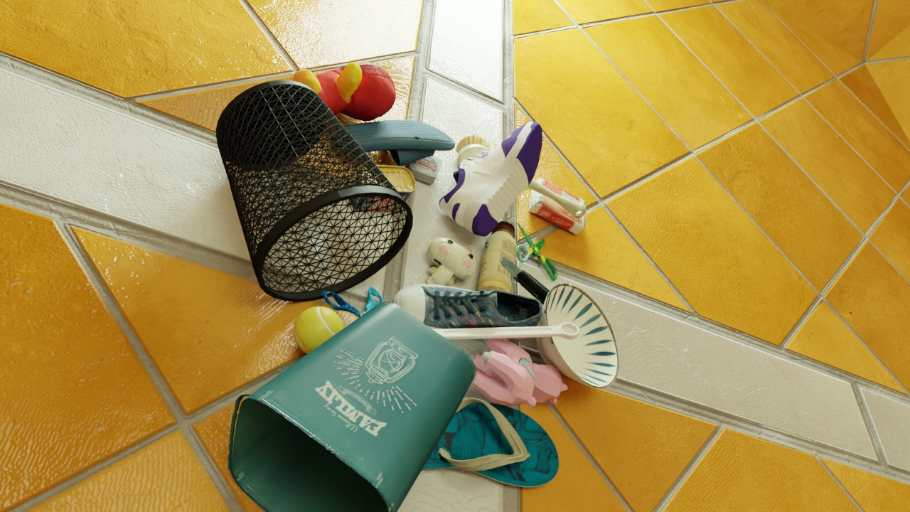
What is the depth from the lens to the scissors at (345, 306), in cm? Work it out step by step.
Edges: (325, 302), (383, 297)
Real size across the line of sight ≈ 8.1 cm
Size in the image = √((383 - 325)² + (302 - 297)²) = 58 px
Focal length ≈ 650 px
Distance = focal length · real size / size in the image = 650 · 8.1 / 58 = 90.8 cm
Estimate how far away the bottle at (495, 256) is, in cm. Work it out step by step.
Edges: (501, 221), (495, 290)
Real size across the line of sight ≈ 11.7 cm
Size in the image = √((501 - 495)² + (290 - 221)²) = 69 px
Distance = focal length · real size / size in the image = 650 · 11.7 / 69 = 110.2 cm
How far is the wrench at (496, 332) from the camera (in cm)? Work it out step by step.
Edges: (436, 332), (579, 330)
Real size across the line of sight ≈ 20.5 cm
Size in the image = √((579 - 436)² + (332 - 330)²) = 143 px
Distance = focal length · real size / size in the image = 650 · 20.5 / 143 = 93.2 cm
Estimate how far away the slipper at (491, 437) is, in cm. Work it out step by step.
Edges: (440, 436), (558, 460)
Real size across the line of sight ≈ 16.3 cm
Size in the image = √((558 - 440)² + (460 - 436)²) = 120 px
Distance = focal length · real size / size in the image = 650 · 16.3 / 120 = 88.3 cm
